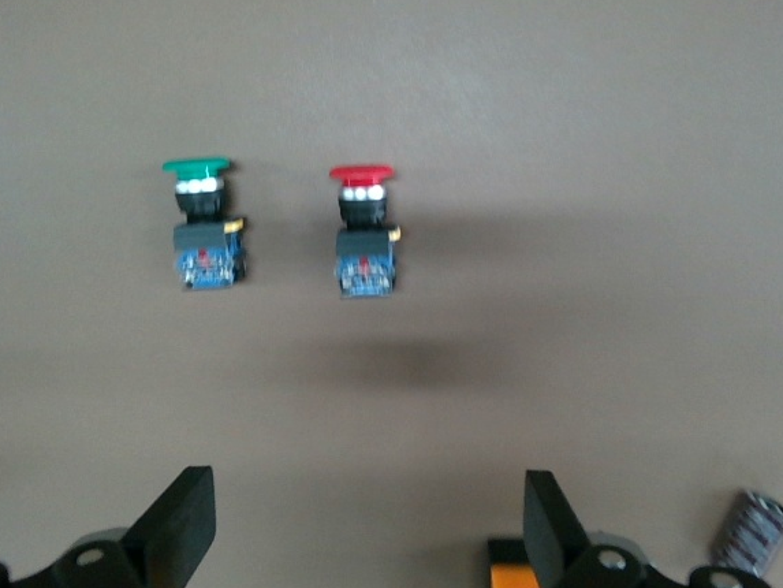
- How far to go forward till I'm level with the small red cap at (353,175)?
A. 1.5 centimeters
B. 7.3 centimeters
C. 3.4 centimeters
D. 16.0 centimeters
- D.
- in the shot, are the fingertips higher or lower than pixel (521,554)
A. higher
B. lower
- A.
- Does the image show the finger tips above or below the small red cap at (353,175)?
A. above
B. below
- B.
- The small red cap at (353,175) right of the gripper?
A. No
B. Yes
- A.
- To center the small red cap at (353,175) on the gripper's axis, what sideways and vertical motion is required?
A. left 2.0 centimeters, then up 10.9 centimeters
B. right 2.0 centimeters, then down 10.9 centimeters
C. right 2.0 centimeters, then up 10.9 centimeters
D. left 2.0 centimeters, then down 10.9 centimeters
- A.
